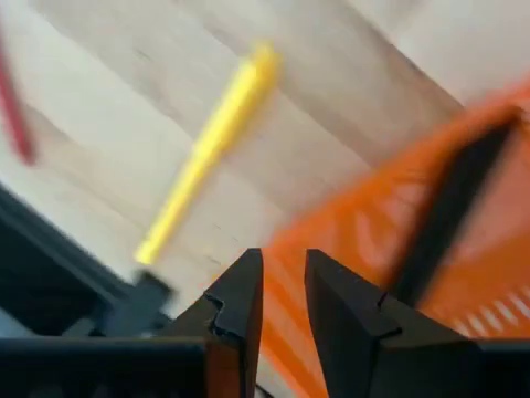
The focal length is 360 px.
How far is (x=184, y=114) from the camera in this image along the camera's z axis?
18.0cm

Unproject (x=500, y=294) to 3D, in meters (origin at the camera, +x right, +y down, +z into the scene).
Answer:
(0.115, 0.047, 0.177)

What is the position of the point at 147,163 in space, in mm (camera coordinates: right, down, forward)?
(-63, -19, 191)

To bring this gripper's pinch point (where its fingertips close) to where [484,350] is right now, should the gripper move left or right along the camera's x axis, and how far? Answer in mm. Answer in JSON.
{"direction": "right", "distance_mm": 16}

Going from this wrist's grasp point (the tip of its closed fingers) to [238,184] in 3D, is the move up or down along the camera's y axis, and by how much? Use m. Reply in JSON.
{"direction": "up", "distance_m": 0.027}

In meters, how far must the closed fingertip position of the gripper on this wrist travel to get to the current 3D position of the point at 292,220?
0.08

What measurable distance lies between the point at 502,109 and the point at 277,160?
9.9cm

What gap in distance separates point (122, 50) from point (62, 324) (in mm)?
505

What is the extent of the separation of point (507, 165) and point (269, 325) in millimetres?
139

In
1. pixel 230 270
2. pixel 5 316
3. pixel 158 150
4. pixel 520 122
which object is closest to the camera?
pixel 230 270

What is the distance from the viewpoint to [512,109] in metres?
0.15

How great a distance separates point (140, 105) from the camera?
18.3 centimetres

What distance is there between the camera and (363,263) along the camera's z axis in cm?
18.6

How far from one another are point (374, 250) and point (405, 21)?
0.10 metres

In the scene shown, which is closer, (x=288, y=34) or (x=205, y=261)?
(x=288, y=34)

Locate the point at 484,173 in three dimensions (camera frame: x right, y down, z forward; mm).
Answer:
(97, -11, 161)

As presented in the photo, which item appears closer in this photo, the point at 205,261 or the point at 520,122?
the point at 520,122

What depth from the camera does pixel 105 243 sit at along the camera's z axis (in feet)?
0.69

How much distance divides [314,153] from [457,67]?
7.0cm

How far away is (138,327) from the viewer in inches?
8.61

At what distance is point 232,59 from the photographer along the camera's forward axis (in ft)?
0.56

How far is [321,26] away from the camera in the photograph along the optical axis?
159 millimetres

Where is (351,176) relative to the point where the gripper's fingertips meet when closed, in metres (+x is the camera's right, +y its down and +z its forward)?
(0.034, -0.030, 0.065)

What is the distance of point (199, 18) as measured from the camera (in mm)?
166

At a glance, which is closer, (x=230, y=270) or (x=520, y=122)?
(x=230, y=270)

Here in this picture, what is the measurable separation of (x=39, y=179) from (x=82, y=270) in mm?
60

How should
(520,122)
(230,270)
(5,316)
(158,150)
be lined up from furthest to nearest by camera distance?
(5,316), (158,150), (520,122), (230,270)
